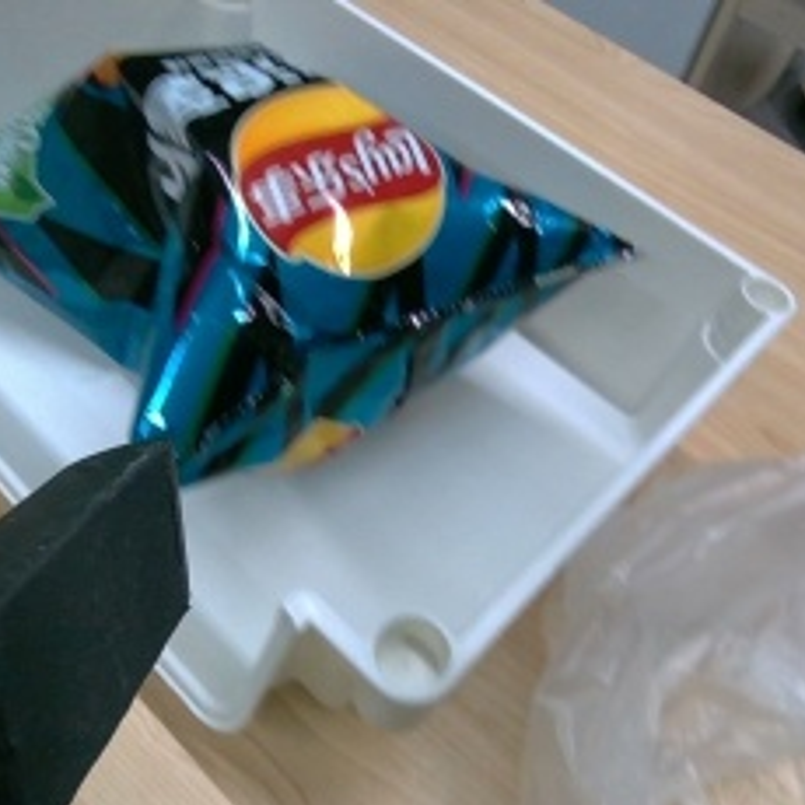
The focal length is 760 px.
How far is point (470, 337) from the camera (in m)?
0.231
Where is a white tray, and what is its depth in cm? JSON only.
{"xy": [449, 540], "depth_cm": 25.9}
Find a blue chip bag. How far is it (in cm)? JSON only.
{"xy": [271, 225], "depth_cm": 18.4}
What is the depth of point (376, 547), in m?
0.252
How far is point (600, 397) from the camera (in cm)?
31.4
